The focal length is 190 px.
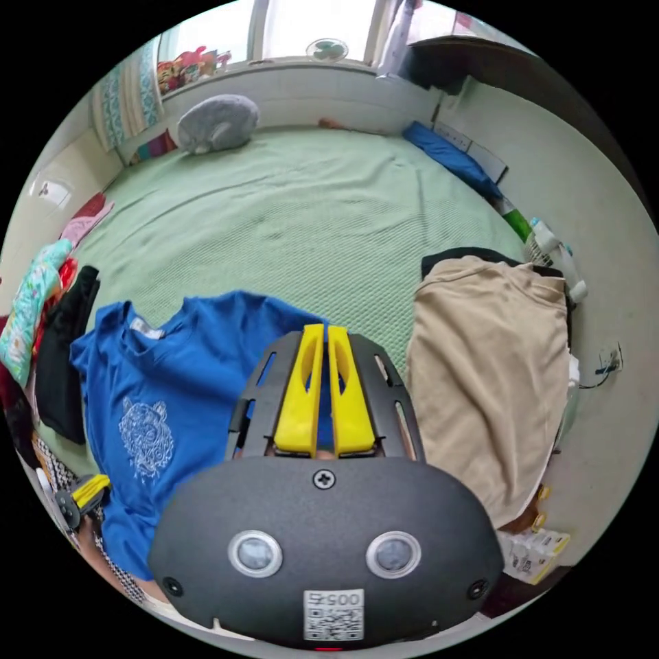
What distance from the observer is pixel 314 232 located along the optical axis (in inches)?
12.53

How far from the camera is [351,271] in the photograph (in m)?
0.287

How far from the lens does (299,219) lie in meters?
0.331

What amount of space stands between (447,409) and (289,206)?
17.37 inches

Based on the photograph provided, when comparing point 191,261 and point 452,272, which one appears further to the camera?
point 191,261

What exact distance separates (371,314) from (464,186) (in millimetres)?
803

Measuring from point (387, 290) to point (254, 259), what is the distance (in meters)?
0.222

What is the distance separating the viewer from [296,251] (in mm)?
299

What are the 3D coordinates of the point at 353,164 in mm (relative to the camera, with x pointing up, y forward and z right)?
(538, 474, 71)

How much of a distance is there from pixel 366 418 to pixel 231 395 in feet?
0.646

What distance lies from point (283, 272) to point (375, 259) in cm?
15.1

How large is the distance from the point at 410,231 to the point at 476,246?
0.649ft

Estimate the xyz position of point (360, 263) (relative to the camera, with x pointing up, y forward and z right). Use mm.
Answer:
(110, 294, 46)

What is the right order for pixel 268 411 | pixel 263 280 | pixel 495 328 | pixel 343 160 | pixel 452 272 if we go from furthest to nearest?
pixel 343 160 → pixel 263 280 → pixel 452 272 → pixel 495 328 → pixel 268 411

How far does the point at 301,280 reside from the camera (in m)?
0.277

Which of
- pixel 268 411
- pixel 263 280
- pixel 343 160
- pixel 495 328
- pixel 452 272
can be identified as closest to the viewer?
pixel 268 411

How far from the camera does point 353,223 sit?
335 millimetres

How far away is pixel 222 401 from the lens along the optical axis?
206 mm

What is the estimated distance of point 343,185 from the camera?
397 mm

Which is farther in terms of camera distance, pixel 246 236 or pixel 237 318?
pixel 246 236

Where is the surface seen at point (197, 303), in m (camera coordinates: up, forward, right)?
(0.043, 0.239, -0.197)

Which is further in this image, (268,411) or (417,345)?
(417,345)

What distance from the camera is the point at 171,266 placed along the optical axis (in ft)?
0.906
